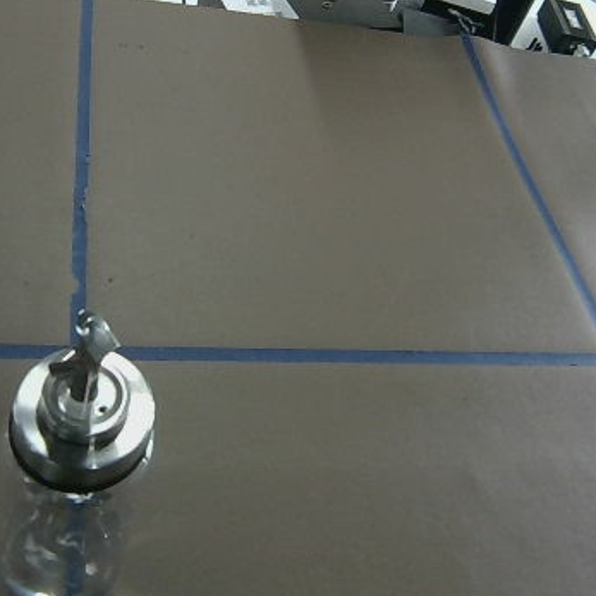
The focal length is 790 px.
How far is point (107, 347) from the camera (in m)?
0.262
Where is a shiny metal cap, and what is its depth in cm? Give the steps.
Pixel: (85, 406)
Opposite edges: (32, 477), (131, 362)
Size in the image = √((131 − 32)² + (477 − 362)²) = 152 px
True size ≈ 5.3 cm
Distance from the camera = focal length × true size / size in the image = 790 × 5.3 / 152 = 27.5 cm
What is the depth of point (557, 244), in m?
0.679
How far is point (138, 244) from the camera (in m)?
0.564
